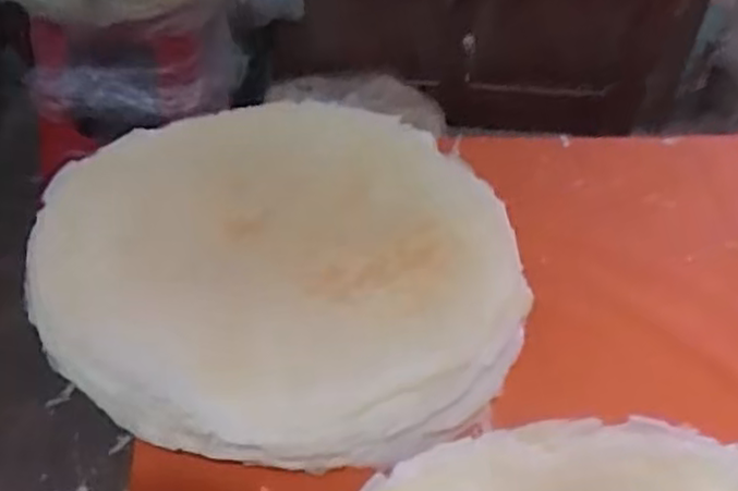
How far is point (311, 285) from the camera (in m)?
0.571
